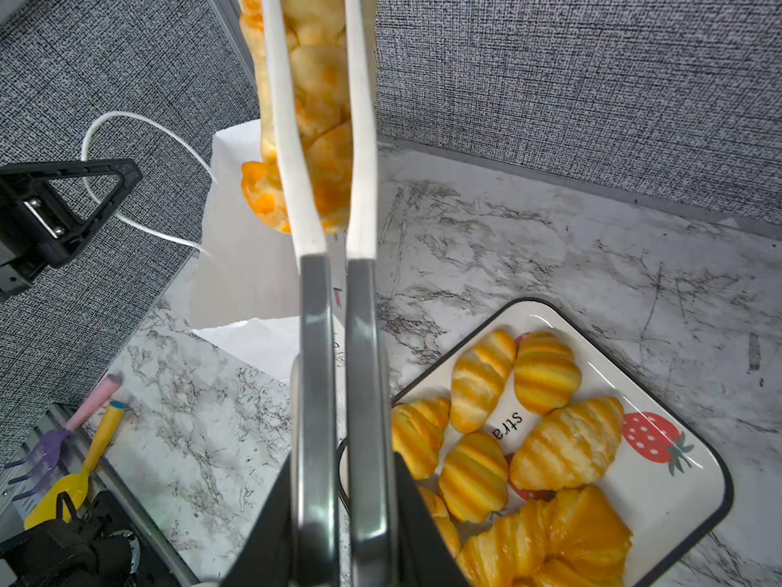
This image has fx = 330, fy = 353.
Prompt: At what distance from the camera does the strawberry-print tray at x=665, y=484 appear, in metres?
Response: About 0.342 m.

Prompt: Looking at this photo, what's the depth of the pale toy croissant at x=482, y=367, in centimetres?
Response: The camera is 40.2 cm from the pale toy croissant at x=482, y=367.

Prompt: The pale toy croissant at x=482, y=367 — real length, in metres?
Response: Looks like 0.127 m.

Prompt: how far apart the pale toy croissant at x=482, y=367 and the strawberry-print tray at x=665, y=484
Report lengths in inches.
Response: Roughly 8.0 in.

